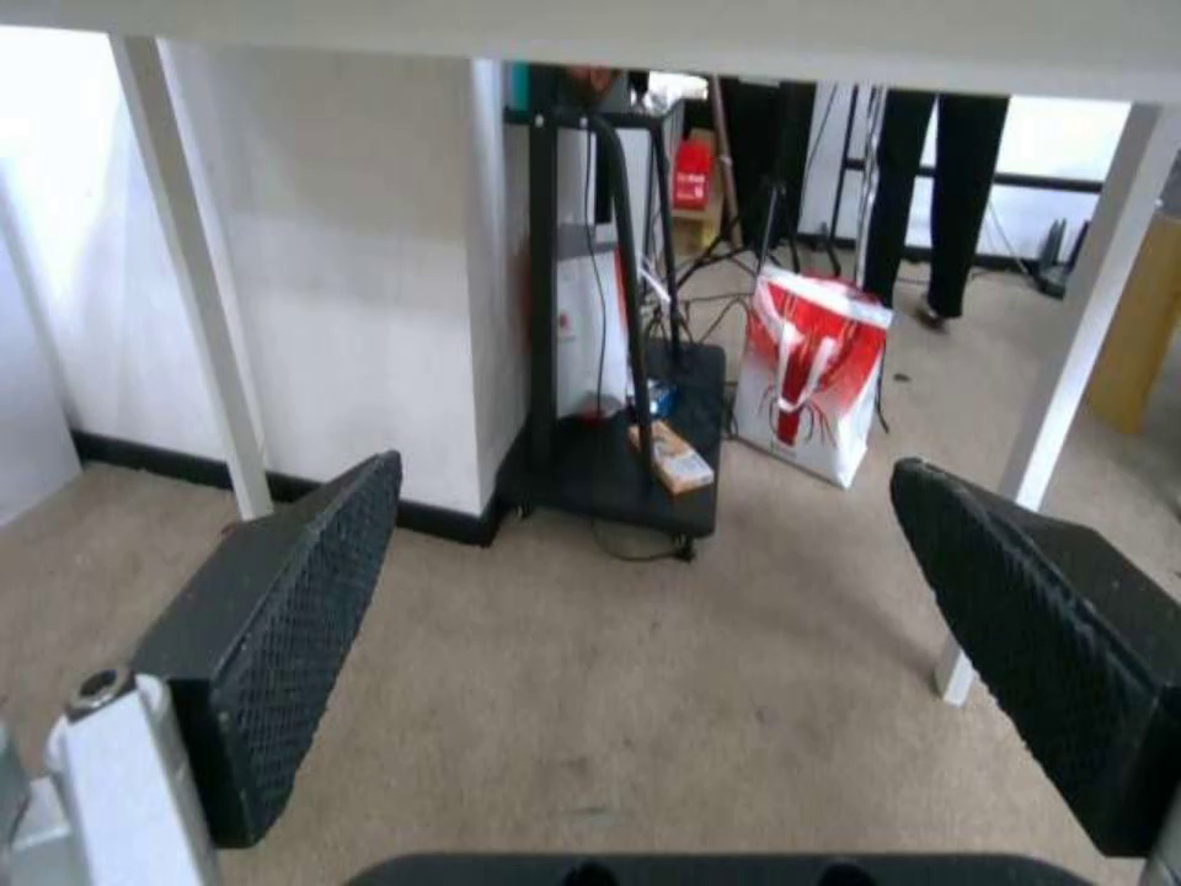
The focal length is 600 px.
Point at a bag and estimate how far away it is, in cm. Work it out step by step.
Position in the image: (813, 352)
Endpoints: (740, 365), (875, 390)
Apparent size = sqrt((875 - 740)^2 + (390 - 365)^2) = 137 px
Actual size ≈ 28.4 cm
Distance = focal length * actual size / apparent size = 600 * 28.4 / 137 = 124.4 cm
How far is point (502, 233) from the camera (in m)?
1.04
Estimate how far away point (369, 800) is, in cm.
75.5
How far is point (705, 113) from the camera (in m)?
2.62
